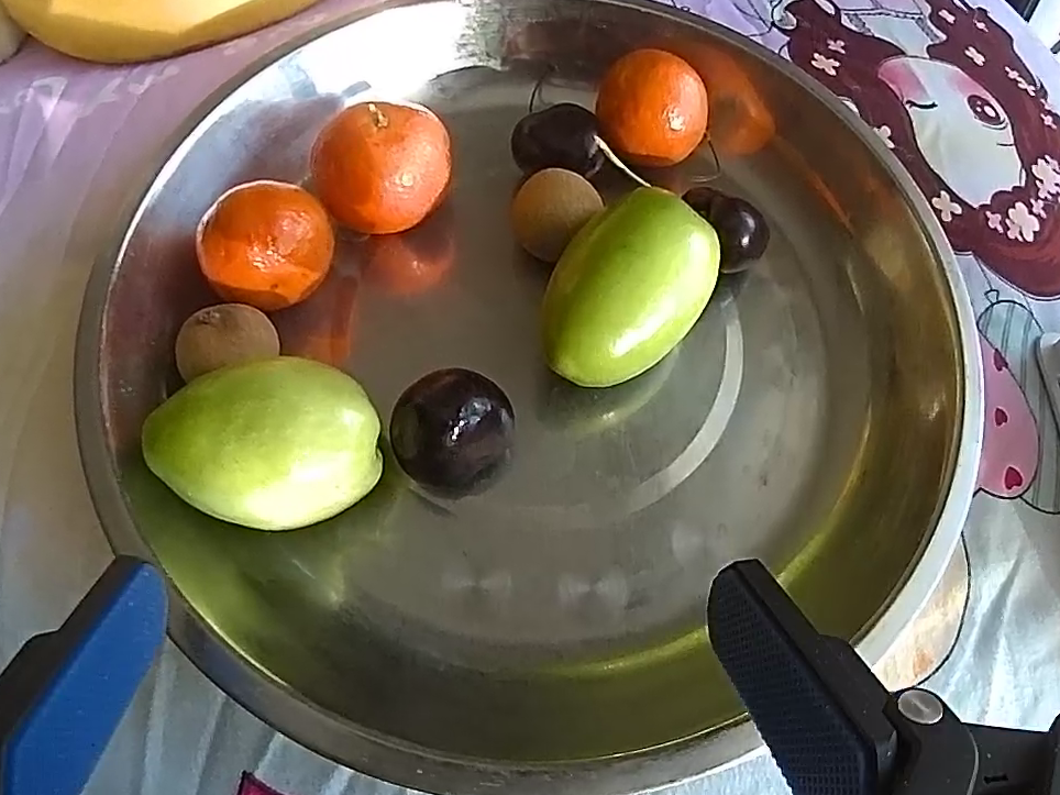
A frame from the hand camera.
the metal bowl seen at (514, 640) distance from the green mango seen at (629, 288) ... 8 cm
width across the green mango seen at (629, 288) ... 4 cm
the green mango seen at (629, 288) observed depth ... 15 cm
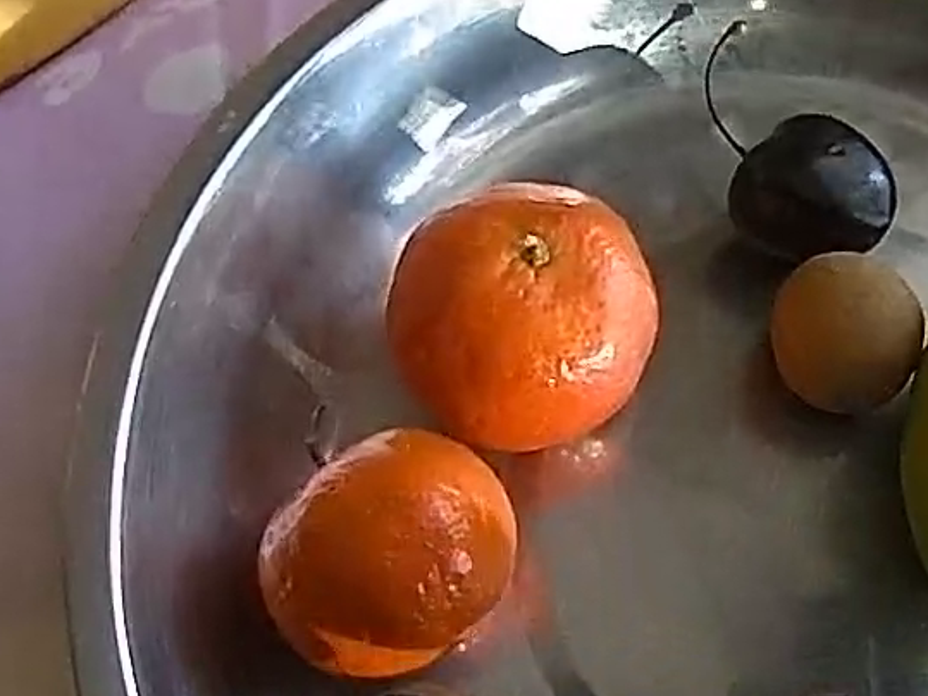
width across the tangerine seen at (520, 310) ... 4 cm
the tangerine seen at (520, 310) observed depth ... 14 cm
